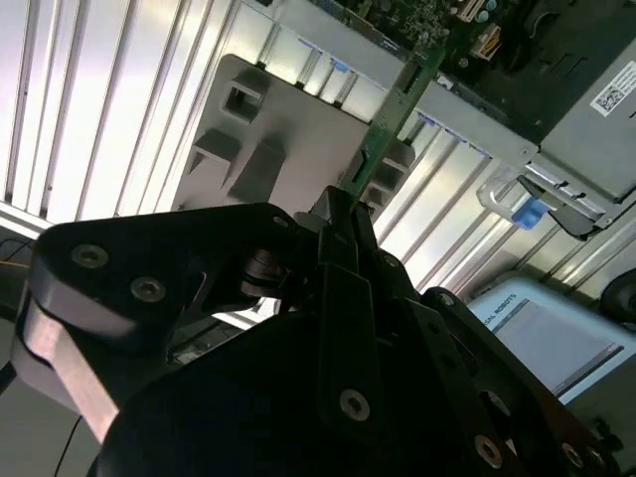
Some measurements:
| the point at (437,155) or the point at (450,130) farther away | The point at (437,155) |
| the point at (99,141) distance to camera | 16.1 in |
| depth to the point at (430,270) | 18.6 in |
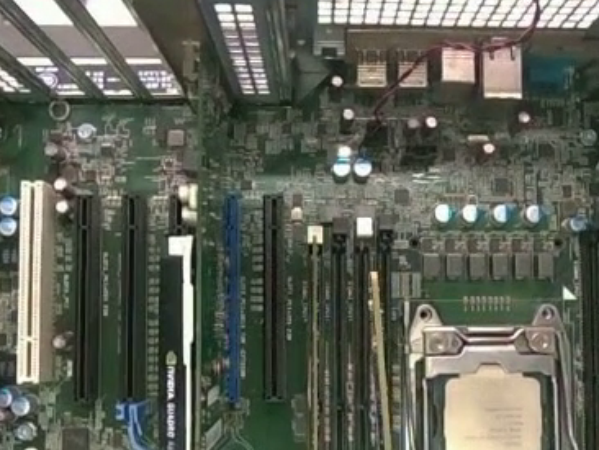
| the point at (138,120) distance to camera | 12.0 in |
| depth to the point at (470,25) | 10.4 in |
